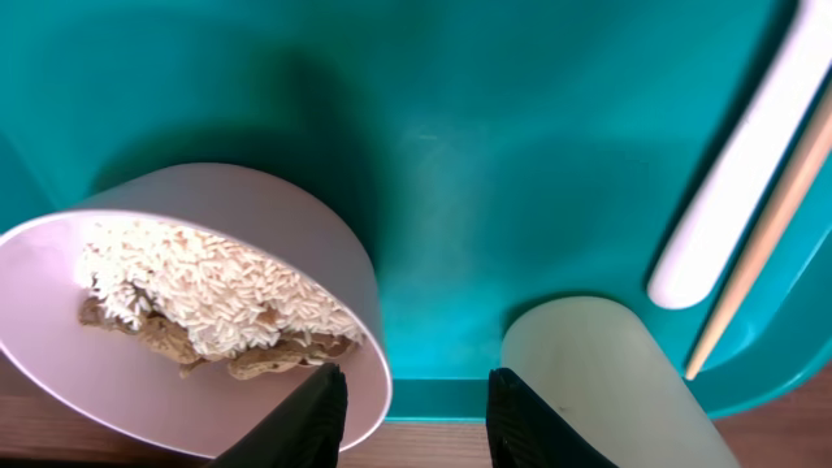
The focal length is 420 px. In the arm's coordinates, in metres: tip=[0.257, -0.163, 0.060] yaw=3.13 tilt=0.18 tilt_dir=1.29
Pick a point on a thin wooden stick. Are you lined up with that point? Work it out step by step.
Thin wooden stick: pixel (770, 238)
Where the gripper would land: (425, 216)
Offset right in the image ~ 0.116 m
Offset up in the image ~ 0.001 m
Image right, in the arm's axes = (cos(yaw), sin(yaw)) = (cos(3.13), sin(3.13)) = (-1.000, 0.012)
Image up, in the arm's axes = (-sin(yaw), cos(yaw)) = (-0.012, -1.000)
Move = offset right * image right + offset up * image up = 0.116 * (-1.000, 0.012) + 0.001 * (-0.012, -1.000) = (-0.116, 0.000) m
Target = tip + move = (0.257, -0.163) + (-0.116, 0.000) = (0.141, -0.163) m
Length of the move = sqrt((-0.116)**2 + 0.000**2) = 0.116 m
Lined up (within 0.02 m)? 0.116 >= 0.02, so no
